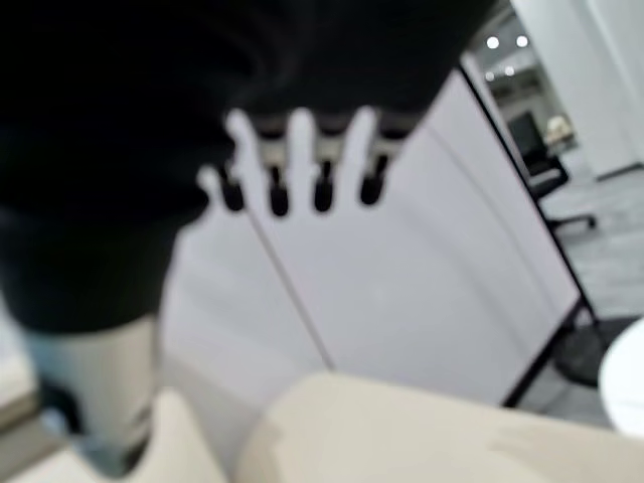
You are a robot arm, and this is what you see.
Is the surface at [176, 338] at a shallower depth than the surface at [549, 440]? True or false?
False
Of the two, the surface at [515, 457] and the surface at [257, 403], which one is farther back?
surface at [257, 403]
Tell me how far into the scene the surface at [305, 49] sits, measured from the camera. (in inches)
2.5
